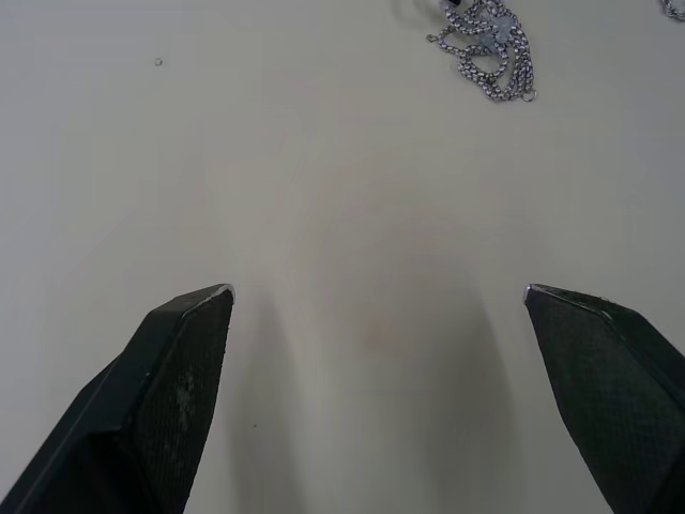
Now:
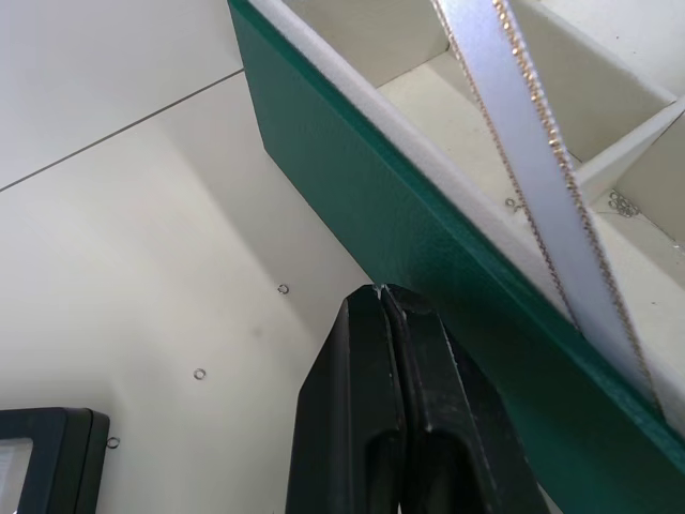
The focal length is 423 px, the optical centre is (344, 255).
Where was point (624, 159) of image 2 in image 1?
out of view
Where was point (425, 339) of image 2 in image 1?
on the gripper
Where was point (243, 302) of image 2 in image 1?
out of view
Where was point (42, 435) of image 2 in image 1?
out of view
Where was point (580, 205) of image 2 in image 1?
out of view
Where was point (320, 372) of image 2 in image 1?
on the gripper
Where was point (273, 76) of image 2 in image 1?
out of view
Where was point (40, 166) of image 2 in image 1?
out of view
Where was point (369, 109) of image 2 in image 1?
out of view
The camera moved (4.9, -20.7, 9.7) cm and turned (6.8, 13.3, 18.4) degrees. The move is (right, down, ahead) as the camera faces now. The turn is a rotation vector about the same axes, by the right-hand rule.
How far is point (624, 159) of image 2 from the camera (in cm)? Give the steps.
In image 1: out of view, so can't triangulate
Estimated depth ≈ 12.3 cm
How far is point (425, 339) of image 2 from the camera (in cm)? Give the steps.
In image 1: it moves with the camera, so can't triangulate
Estimated depth ≈ 7.1 cm
